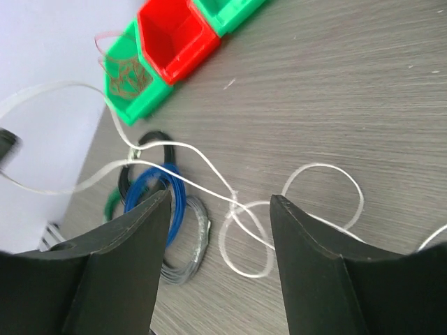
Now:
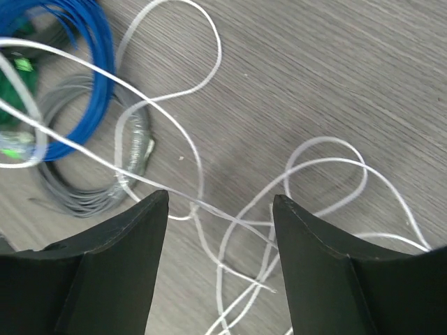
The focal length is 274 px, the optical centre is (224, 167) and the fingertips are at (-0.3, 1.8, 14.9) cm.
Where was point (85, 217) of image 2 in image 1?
[179, 282]
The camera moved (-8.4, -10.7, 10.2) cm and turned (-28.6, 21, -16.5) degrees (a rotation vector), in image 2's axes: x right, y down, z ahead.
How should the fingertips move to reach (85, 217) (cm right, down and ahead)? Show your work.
In image 1: (179, 282)
Lens distortion: small
With the camera's turn undone = (179, 282) rotated by (28.6, -21, 16.5) degrees = (56, 111)
Disparity in y = 111 - 217 = -106 px
Pixels from centre = 111 - 167 = -56 px
Depth = (focal length * move down - pixels from centre * move ahead) / disparity = (274 * (-10.7) - (-56) * 10.2) / (-106) = (-2931.8 - (-571.2)) / (-106) = -2360.6 / (-106) = 22.3 cm
Right of the camera = (x - centre x) * depth / focal length = (85 - 224) * 22.3 / 274 = -11.3 cm
Down from the camera = (y - centre y) * depth / focal length = (217 - 167) * 22.3 / 274 = 4.1 cm
Offset = (right, down, depth) - fingertips = (-11.3, 4.1, 22.3) - (-0.3, 1.8, 14.9) = (-11.0, 2.3, 7.4) cm
If I closed now, would that point be between the fingertips? no
